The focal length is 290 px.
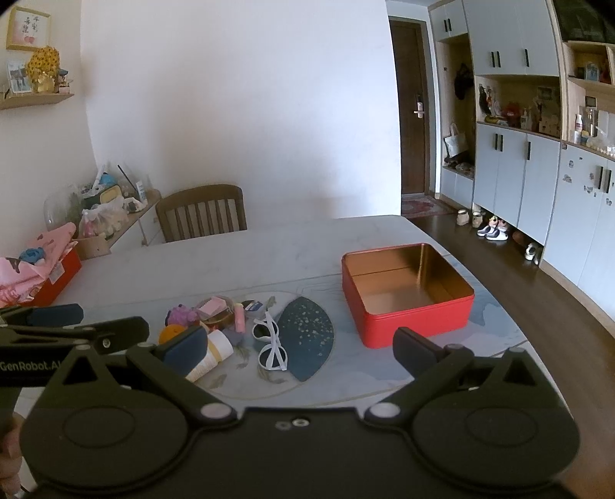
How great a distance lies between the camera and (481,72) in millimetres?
1681

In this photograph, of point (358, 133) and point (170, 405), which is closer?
point (170, 405)

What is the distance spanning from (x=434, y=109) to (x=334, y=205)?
2.11m

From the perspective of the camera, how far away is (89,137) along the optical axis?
3.594ft

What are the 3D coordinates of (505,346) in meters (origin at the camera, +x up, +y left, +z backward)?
(-0.127, -0.309, -0.340)

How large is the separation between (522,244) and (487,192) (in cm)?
59.0

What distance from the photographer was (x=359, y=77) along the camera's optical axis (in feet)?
3.84

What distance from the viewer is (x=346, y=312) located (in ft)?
1.56

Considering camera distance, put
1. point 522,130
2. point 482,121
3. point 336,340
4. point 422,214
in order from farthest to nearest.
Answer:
1. point 422,214
2. point 482,121
3. point 522,130
4. point 336,340

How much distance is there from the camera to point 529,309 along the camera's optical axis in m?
1.33

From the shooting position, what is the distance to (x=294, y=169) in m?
1.37

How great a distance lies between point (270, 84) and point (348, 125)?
43.0 cm

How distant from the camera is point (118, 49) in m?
0.92

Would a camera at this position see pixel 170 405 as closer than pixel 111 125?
Yes

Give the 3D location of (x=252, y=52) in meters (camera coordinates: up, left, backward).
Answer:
(0.992, 0.229, -1.065)

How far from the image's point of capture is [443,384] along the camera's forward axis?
65mm

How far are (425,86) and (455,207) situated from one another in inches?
55.02

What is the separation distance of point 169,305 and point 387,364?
16.96 inches

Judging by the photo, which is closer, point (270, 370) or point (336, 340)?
point (270, 370)

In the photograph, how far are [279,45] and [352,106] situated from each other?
475mm

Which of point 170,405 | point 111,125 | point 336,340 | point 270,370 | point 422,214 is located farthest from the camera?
point 422,214

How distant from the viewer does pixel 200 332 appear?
0.12 m

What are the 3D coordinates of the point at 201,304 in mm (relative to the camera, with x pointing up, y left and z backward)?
(-74, 179, -490)
